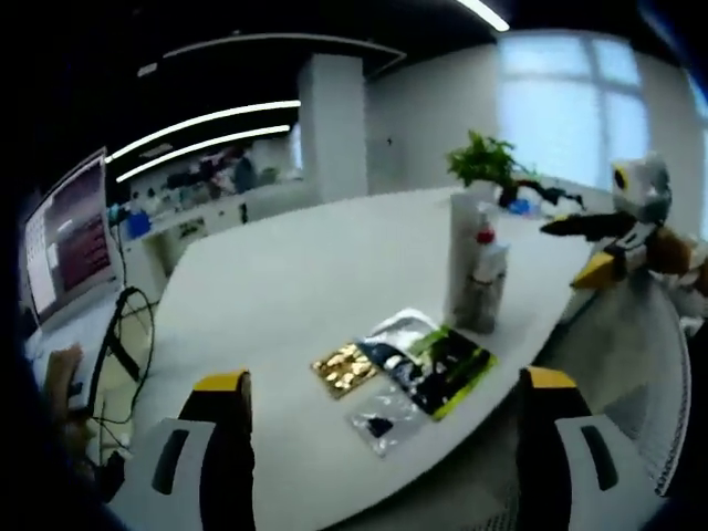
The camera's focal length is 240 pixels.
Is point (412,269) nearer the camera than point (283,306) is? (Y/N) N.
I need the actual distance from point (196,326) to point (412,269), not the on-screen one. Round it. approx 45 cm
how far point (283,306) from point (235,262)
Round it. Best guess: 33 cm.
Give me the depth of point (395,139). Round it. Roughly 297 cm from the viewpoint.
